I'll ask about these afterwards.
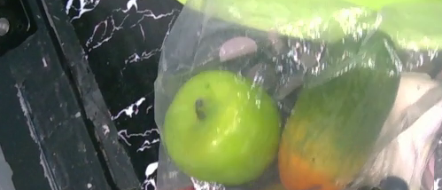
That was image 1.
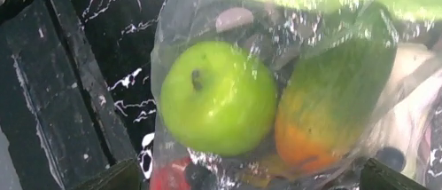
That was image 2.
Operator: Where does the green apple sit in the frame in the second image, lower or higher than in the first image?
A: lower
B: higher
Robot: B
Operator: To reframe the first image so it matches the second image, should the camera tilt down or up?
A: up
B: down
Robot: B
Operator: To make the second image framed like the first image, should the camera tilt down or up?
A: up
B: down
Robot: A
